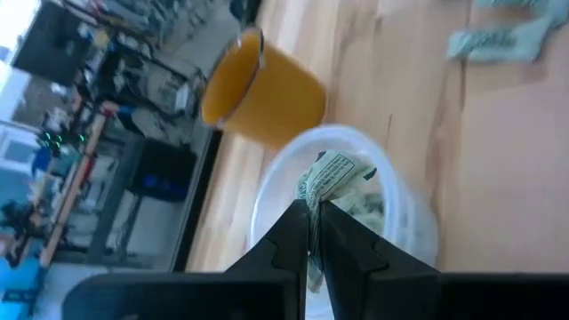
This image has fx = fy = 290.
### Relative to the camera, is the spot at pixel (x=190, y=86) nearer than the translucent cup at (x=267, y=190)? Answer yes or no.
no

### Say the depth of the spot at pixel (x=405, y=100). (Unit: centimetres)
23.5cm

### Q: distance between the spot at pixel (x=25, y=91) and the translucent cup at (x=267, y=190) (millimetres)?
3990mm

